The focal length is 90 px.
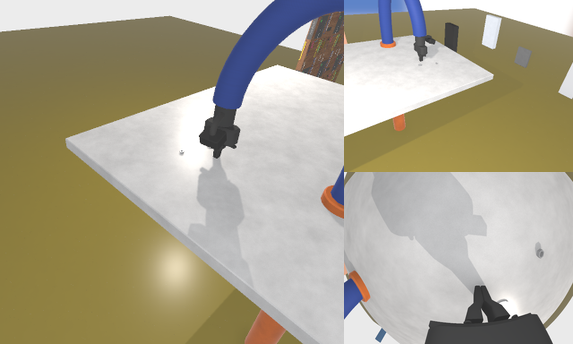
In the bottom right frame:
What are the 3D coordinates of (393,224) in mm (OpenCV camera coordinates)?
(-73, -37, 77)

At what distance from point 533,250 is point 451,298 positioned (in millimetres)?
114

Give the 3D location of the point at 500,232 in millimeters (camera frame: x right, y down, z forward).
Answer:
(39, -23, 74)

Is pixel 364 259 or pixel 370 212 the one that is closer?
pixel 370 212

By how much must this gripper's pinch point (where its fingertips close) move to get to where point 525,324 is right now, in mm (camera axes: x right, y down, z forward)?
(17, 3, -63)

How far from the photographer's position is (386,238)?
0.08m

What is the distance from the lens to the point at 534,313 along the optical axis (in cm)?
11.8

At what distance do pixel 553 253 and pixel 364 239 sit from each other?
0.944 ft

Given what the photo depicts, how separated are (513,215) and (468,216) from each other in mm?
44

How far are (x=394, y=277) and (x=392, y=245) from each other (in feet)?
0.15

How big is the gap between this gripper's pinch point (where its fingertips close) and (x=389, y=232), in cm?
12.5

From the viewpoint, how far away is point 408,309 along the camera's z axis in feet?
0.40

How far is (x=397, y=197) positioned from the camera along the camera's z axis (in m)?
0.07

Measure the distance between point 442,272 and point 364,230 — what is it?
145mm

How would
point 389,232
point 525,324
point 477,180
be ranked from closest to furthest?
point 525,324, point 477,180, point 389,232

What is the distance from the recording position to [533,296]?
3.91 inches

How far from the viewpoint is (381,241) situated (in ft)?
0.28

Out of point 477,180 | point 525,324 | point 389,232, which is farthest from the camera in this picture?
point 389,232

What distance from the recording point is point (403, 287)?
10.5 centimetres

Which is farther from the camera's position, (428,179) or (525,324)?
(428,179)

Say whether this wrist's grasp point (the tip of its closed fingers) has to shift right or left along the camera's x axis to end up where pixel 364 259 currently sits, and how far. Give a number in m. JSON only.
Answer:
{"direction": "left", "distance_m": 0.193}

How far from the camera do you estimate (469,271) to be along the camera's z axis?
0.09 m

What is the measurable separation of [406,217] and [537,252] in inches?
5.89

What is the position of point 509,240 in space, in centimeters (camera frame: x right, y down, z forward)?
(4.9, -1.7, 7.6)

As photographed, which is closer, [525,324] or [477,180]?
[525,324]

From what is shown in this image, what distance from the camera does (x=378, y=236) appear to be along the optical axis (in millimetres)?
82
